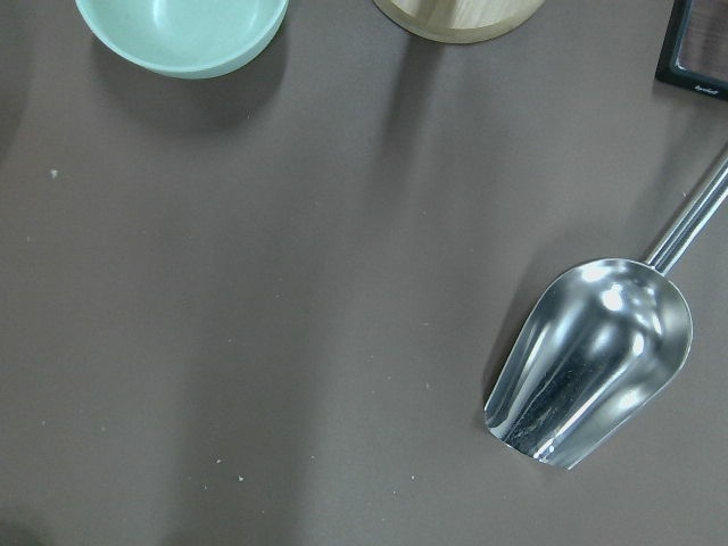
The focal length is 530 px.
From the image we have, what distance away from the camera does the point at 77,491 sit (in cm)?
35.9

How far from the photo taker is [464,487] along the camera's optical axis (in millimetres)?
362

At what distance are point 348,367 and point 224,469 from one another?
0.109 m

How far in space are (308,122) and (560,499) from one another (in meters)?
0.314

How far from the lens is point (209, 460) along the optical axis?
1.183ft

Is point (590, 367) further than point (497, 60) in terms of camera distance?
No

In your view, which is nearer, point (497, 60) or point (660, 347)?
point (660, 347)

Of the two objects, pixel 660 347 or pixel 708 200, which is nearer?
pixel 660 347

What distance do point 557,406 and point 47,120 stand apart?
0.401m

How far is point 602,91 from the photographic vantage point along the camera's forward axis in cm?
37.0

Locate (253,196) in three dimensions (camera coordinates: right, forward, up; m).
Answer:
(-0.078, 0.365, 0.052)

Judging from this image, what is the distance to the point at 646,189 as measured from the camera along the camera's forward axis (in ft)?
1.209

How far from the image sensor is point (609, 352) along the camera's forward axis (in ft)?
1.134

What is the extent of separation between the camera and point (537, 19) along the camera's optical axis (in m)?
0.371

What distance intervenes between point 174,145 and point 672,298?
0.347 meters

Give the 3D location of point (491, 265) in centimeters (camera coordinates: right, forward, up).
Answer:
(8.8, 36.6, 0.4)

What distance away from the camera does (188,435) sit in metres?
0.361
